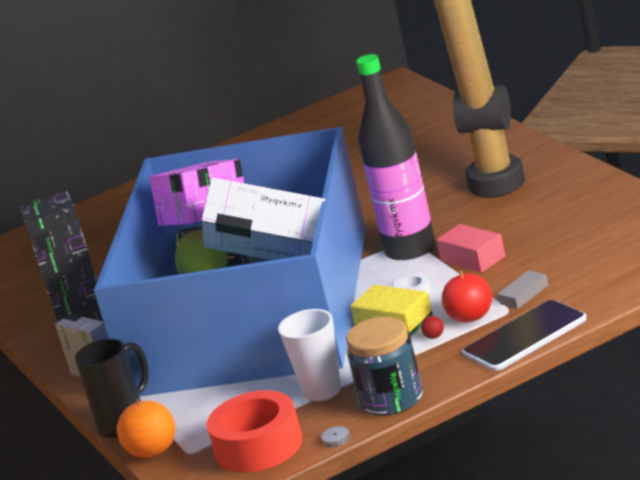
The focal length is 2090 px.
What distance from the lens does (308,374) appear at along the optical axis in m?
2.687

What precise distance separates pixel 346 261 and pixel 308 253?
7.9cm

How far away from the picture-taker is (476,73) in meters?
3.035

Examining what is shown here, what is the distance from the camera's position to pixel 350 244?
297.0 centimetres

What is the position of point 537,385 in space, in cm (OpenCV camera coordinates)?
(42.0, 28.1, 404.0)

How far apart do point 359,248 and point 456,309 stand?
0.304 metres

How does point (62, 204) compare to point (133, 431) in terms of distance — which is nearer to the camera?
point (133, 431)

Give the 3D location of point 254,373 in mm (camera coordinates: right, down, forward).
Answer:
(-87, 178, 2788)

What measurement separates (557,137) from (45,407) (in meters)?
1.096

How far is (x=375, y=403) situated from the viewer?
8.640ft

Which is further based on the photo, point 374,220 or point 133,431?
point 374,220

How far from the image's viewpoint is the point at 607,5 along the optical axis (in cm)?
568.6

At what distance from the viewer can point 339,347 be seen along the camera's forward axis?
2.766 meters

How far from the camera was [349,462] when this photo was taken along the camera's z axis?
2602mm

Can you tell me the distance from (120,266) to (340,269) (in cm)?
30.1

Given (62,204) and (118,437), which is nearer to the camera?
(118,437)

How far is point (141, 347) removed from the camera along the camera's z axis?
2786mm
